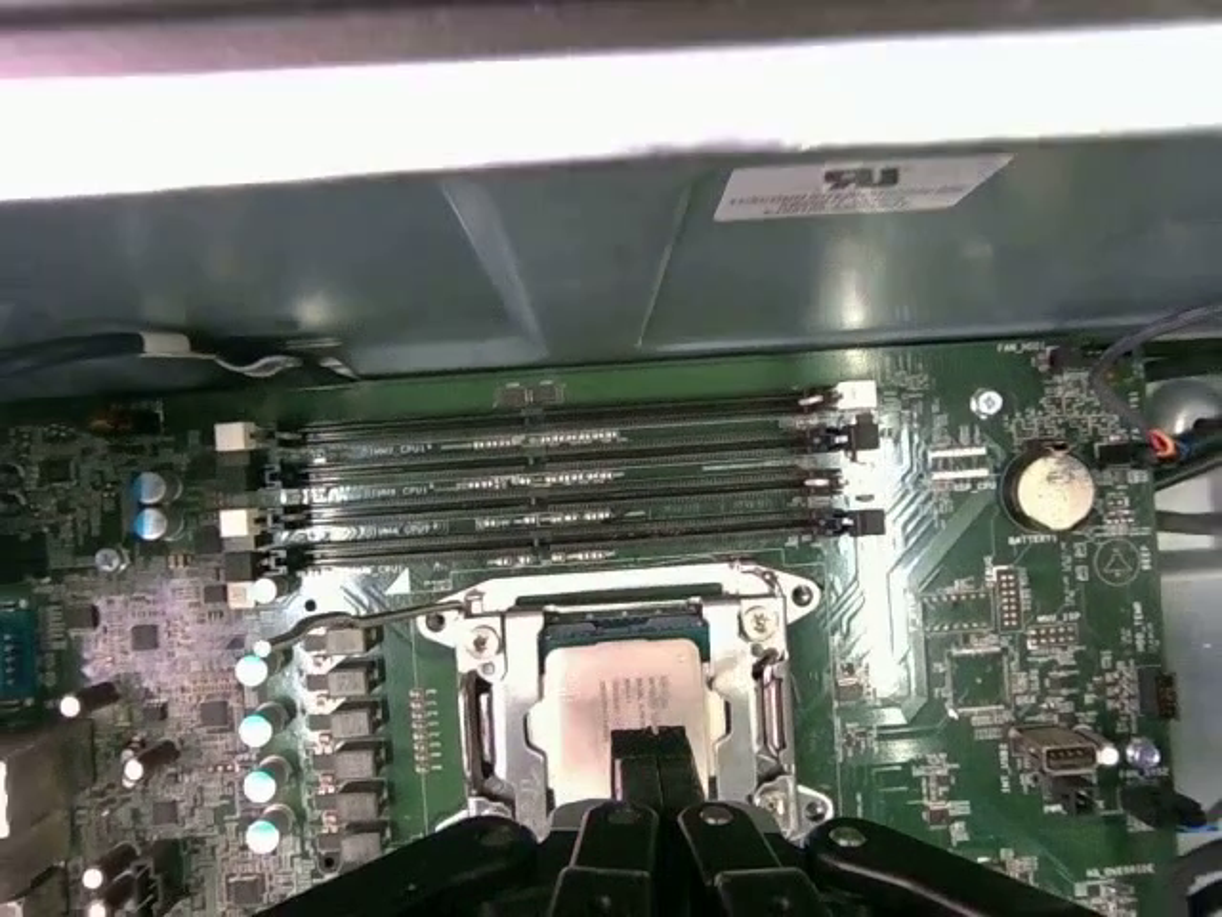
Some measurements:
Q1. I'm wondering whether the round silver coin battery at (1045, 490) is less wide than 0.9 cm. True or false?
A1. false

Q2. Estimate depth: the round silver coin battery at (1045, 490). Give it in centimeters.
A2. ~19.1 cm

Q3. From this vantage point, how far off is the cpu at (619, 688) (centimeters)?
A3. ~18.6 cm

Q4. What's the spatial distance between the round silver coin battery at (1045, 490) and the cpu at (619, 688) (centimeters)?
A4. ~11.9 cm

